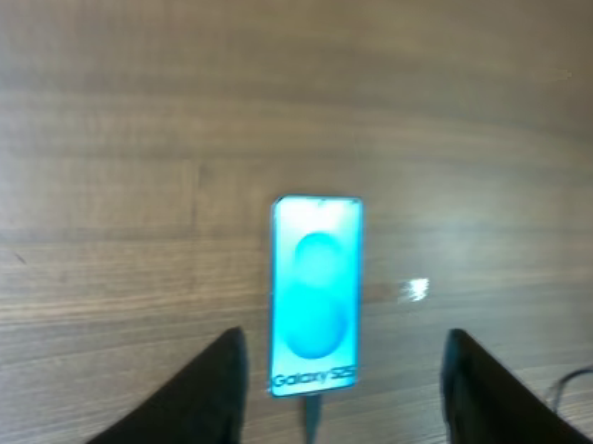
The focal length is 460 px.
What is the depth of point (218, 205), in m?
0.32
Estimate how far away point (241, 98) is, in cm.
32.8
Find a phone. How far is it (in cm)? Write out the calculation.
Location: (318, 222)
Edge pixels: (315, 392), (318, 197)
Apparent size = √((318 - 315)² + (392 - 197)²) = 195 px
Physical size ≈ 14.5 cm
Distance from the camera = focal length × physical size / apparent size = 460 × 14.5 / 195 = 34.2 cm
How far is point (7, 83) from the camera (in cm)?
26.6
